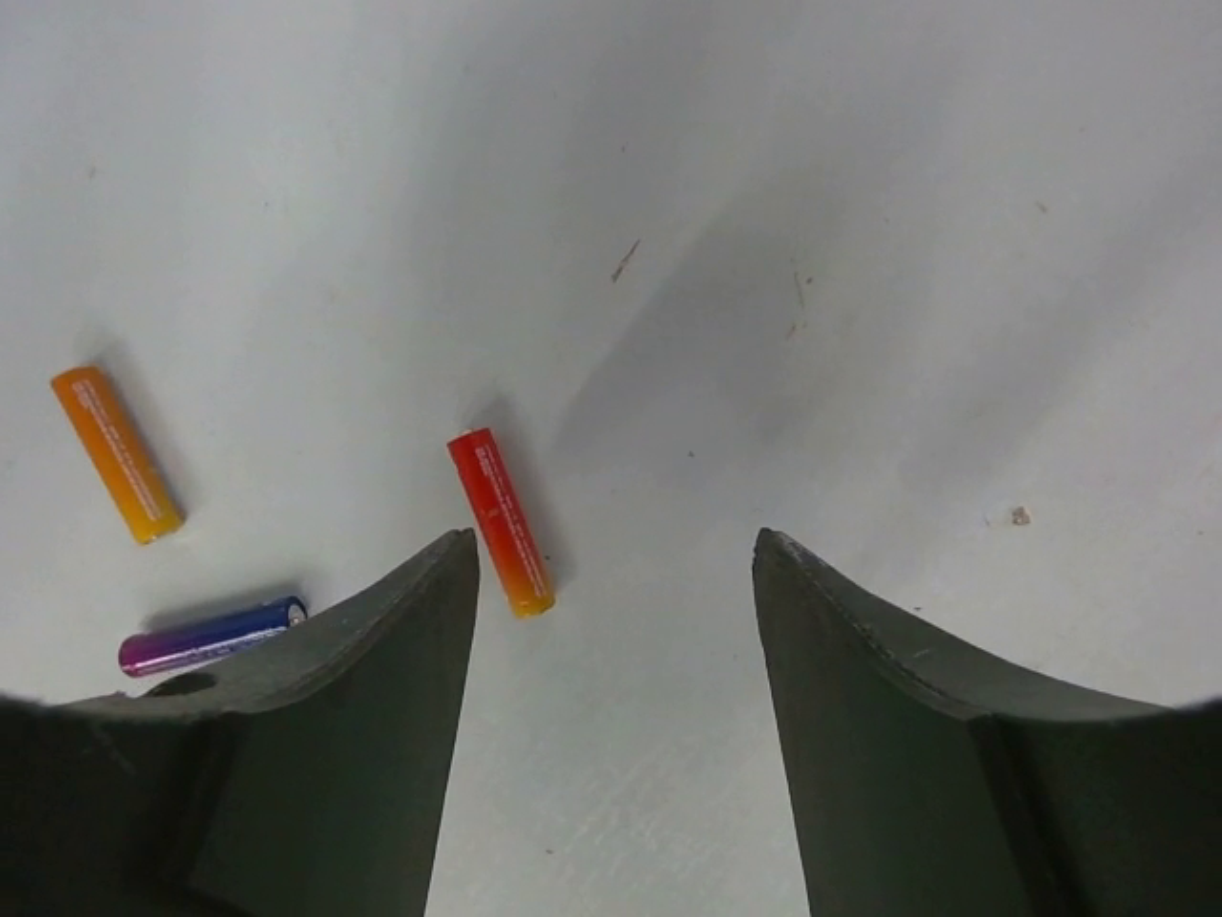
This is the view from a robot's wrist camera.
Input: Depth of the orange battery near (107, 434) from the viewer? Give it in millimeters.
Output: It's about 170 mm away.
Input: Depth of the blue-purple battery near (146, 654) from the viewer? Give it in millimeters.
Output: It's about 172 mm away.
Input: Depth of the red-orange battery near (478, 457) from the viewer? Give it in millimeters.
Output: It's about 164 mm away.
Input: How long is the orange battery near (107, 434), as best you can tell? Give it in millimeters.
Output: Looks like 43 mm.
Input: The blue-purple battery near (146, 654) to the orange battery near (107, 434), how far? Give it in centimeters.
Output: Looks like 5.2 cm.
